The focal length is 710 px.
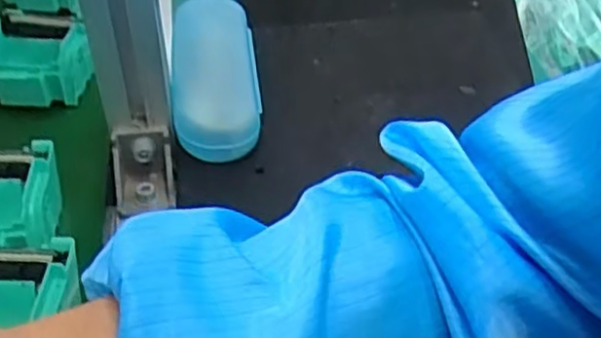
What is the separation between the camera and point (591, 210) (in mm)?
242

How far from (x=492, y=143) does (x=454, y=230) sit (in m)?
0.046

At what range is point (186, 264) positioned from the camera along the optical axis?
0.248 metres

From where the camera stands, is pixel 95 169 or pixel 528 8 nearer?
pixel 95 169

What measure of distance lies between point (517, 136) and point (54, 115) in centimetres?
36.7

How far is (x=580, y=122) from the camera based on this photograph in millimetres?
265

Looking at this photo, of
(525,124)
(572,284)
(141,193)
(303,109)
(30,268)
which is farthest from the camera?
(303,109)

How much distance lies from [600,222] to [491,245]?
0.137 ft

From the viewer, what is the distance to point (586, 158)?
251mm

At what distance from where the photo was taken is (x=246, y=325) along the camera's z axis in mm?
243

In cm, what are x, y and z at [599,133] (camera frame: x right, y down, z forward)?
(10.4, -1.2, 24.9)

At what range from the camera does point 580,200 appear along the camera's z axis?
0.809 feet

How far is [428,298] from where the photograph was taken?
0.290 meters

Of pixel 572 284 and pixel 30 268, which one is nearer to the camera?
pixel 572 284

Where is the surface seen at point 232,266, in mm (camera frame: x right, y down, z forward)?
(-25, 36, 258)

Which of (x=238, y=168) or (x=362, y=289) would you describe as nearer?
(x=362, y=289)

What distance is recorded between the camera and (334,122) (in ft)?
1.623

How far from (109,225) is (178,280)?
223mm

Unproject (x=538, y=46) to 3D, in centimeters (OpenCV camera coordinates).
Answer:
(32.2, -16.6, 97.2)

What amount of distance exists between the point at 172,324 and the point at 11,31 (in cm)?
41.1

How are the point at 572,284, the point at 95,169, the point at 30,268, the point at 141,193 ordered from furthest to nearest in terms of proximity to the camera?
the point at 95,169
the point at 141,193
the point at 30,268
the point at 572,284

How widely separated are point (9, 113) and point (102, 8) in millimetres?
172

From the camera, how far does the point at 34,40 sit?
0.551m
